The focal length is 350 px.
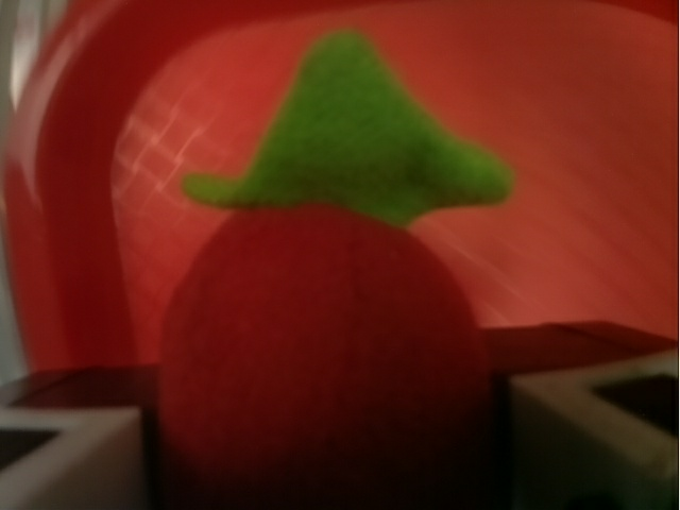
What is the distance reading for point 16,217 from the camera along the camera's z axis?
2.78 inches

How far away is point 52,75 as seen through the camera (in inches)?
2.74
